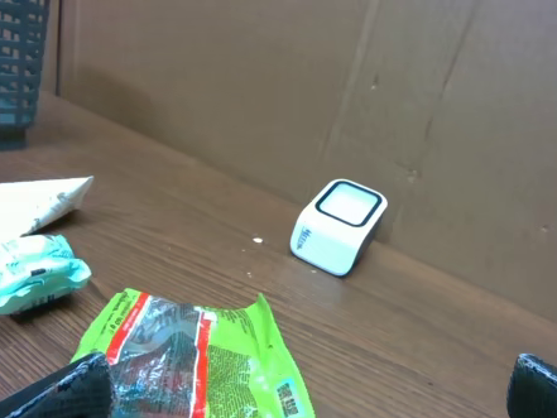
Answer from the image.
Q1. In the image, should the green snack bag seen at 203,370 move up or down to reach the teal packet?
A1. up

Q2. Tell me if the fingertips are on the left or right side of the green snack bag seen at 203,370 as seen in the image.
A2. right

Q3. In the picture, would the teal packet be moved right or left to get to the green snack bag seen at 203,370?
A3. right

